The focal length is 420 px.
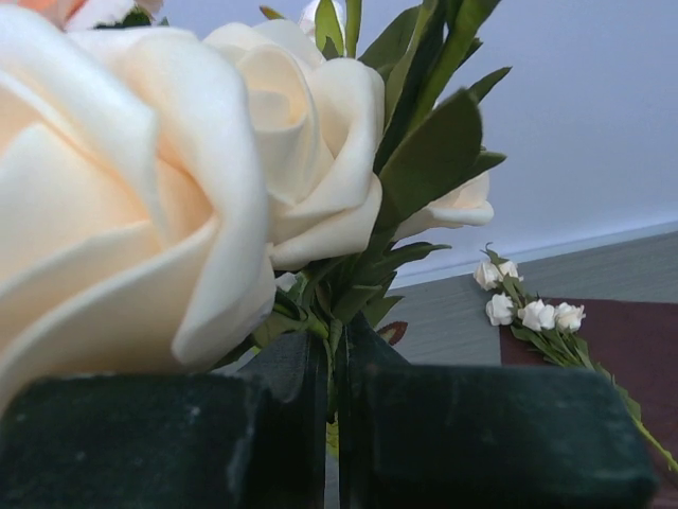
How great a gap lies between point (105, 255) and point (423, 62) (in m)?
0.077

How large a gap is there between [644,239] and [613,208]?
75 millimetres

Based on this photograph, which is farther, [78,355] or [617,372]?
[617,372]

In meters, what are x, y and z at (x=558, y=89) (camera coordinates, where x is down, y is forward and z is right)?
(-0.219, 0.541, 0.287)

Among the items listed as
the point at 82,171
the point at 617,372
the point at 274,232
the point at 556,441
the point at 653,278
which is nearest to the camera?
the point at 556,441

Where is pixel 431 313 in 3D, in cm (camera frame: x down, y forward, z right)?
(8.7, 64.2, 14.1)

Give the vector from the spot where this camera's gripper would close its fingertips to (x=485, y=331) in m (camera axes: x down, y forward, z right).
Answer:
(0.090, 0.454, 0.215)

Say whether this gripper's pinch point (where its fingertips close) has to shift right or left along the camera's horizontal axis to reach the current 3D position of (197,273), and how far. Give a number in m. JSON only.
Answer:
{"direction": "left", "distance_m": 0.021}

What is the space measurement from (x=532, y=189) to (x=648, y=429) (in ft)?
1.151

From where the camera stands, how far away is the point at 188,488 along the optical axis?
0.029m

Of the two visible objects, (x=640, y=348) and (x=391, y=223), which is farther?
(x=640, y=348)

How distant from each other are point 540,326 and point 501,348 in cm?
6.8

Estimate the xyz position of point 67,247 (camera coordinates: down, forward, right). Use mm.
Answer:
(-1, 63, -42)

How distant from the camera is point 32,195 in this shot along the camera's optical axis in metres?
0.061

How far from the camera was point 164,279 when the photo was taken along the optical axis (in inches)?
2.64

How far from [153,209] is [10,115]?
0.025m

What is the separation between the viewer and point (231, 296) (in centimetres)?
7.3

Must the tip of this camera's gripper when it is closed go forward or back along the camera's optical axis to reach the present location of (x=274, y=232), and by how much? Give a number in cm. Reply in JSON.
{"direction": "back", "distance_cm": 6.0}

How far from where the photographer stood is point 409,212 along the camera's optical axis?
102 mm

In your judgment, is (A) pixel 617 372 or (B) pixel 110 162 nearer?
(B) pixel 110 162

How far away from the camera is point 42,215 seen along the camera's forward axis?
0.202ft

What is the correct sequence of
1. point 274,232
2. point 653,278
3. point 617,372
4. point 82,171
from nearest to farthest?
point 82,171 → point 274,232 → point 617,372 → point 653,278

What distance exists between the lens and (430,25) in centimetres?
8.9

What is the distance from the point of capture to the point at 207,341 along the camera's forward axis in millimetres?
75

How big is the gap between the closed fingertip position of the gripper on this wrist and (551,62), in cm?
52.5

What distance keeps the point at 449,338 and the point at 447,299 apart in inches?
2.98

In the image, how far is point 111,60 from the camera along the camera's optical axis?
2.92 inches
